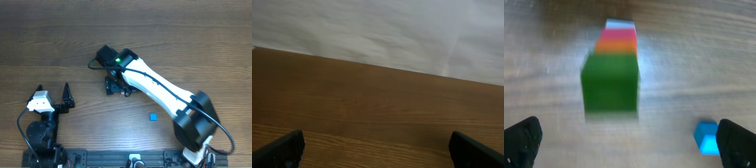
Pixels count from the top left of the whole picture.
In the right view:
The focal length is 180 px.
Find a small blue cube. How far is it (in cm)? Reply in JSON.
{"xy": [705, 136], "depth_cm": 21.1}
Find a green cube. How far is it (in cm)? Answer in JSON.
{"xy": [610, 84], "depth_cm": 8.2}
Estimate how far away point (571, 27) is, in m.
0.168
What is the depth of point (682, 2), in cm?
16.1
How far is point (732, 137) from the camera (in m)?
0.084
